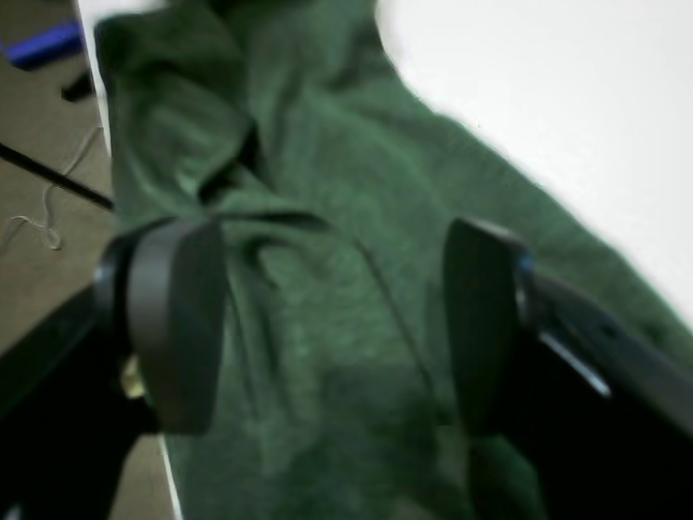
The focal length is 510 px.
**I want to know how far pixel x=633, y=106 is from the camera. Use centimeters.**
The camera is separated from pixel x=633, y=106 by 17.4 cm.

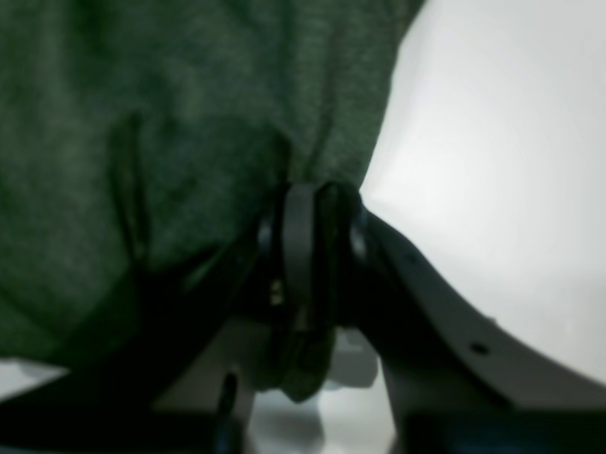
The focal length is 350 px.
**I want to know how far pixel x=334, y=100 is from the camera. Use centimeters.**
The camera is separated from pixel x=334, y=100 by 11.6 cm.

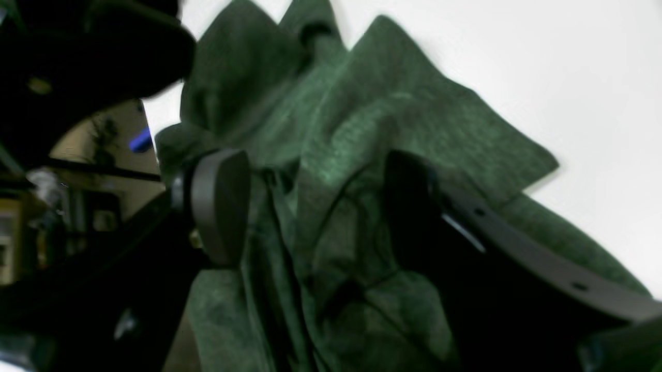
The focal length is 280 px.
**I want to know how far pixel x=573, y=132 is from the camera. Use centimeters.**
The camera is separated from pixel x=573, y=132 by 8.8 cm.

